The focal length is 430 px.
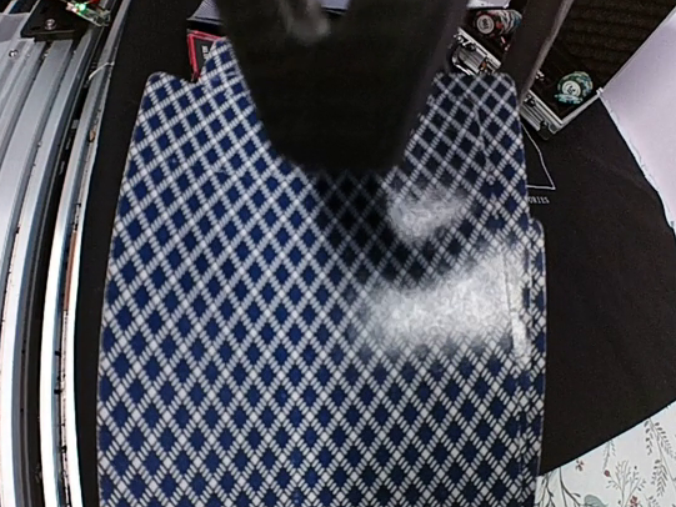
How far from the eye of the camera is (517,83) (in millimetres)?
101

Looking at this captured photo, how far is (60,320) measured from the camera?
239mm

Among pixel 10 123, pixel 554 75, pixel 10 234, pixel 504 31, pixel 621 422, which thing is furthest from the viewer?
pixel 554 75

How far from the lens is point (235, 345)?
0.174ft

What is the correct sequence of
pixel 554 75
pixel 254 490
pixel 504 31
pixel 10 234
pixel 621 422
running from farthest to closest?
pixel 554 75, pixel 504 31, pixel 621 422, pixel 10 234, pixel 254 490

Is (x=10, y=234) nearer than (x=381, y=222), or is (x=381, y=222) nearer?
(x=381, y=222)

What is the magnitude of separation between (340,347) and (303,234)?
17 mm

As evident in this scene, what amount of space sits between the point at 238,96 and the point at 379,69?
30 millimetres

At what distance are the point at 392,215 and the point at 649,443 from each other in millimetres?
417

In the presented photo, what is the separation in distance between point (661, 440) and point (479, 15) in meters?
0.501

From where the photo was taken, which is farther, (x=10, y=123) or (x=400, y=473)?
(x=10, y=123)

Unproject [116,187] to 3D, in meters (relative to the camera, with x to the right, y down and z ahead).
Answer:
(-0.142, -0.043, 0.247)

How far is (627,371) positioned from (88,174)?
48.1cm

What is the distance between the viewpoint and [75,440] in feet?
0.587

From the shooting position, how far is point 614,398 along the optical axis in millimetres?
310

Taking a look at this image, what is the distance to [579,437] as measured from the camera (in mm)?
282

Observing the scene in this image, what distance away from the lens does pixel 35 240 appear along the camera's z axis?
24.1 centimetres

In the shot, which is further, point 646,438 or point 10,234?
point 646,438

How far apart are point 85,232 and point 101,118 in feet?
0.305

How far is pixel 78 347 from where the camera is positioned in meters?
0.200

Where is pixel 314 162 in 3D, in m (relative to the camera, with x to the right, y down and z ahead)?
(-0.003, -0.010, 0.048)

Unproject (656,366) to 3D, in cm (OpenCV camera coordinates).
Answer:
(33.2, 11.6, 34.5)

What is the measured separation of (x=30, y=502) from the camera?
0.172 metres
